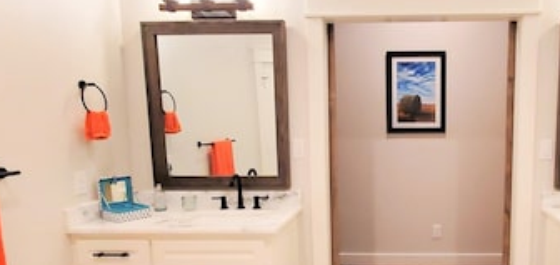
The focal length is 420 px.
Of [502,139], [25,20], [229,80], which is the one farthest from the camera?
[502,139]

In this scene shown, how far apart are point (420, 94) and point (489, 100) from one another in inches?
25.0

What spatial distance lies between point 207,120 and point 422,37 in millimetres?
2096

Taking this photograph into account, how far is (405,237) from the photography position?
3.84 metres

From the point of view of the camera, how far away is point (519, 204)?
2.38m

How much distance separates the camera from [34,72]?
2.36 m

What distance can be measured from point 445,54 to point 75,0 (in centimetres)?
276

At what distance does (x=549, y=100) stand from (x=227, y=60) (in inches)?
80.0

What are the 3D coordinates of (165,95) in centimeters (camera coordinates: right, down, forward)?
(-66, -22, 290)

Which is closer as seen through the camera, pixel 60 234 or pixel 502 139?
pixel 60 234

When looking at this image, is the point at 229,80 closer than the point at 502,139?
Yes

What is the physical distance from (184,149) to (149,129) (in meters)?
0.25

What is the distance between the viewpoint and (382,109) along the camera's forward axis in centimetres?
384

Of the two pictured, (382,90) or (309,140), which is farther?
(382,90)

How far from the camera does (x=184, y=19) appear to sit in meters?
2.89

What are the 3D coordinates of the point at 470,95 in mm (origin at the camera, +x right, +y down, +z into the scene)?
(1767, -348, 3611)

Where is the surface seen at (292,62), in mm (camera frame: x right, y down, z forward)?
(111, -434, 2735)

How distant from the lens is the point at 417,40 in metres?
3.73

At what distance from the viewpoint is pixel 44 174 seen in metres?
2.40

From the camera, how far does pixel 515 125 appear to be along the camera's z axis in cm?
242

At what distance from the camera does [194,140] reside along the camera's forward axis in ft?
9.50

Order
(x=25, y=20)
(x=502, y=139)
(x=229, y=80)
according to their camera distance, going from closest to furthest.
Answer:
1. (x=25, y=20)
2. (x=229, y=80)
3. (x=502, y=139)

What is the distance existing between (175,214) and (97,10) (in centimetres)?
125
